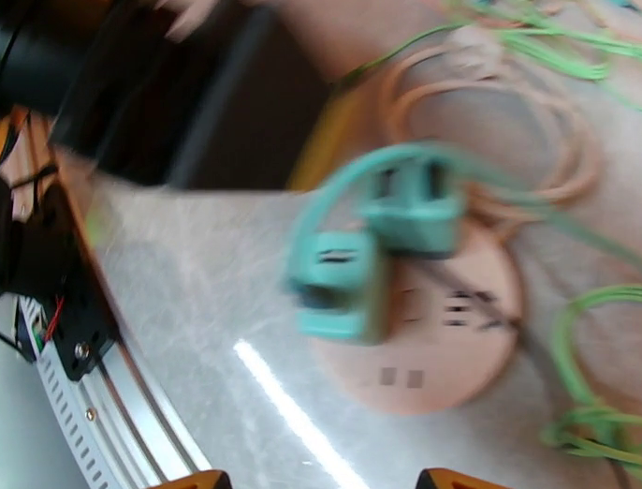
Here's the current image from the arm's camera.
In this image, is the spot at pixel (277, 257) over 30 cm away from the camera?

No.

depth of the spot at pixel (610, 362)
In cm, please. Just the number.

16.2

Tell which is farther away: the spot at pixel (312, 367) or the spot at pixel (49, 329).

spot at pixel (49, 329)

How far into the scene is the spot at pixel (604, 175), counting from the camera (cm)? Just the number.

18.9

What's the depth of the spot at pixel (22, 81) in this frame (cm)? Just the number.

9.1

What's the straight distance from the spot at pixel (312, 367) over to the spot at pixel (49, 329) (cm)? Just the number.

23.6

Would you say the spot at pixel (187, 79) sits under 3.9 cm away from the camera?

No.

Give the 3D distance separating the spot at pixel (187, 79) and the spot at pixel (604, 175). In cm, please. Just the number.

22.8

